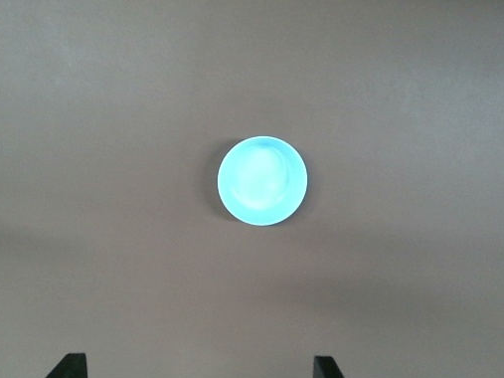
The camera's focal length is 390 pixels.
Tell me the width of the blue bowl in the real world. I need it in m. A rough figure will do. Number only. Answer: 0.12
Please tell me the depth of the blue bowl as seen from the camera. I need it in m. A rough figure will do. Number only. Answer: 0.55
